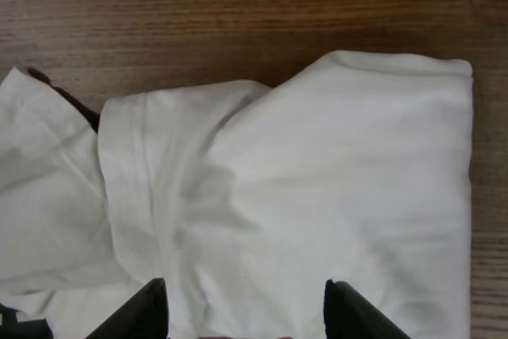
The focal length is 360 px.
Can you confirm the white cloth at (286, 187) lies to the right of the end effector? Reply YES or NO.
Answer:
YES
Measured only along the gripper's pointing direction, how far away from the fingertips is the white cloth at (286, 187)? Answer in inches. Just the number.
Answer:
3.8
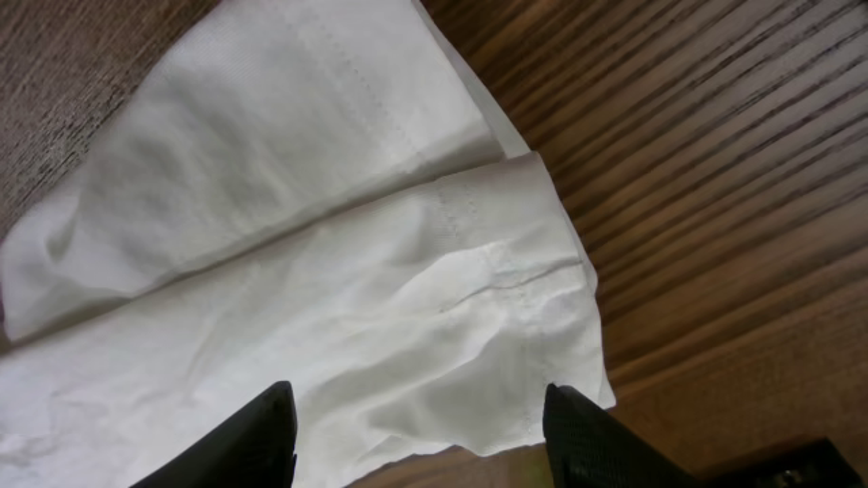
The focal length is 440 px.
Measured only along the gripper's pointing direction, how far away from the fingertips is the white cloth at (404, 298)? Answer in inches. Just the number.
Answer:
2.2
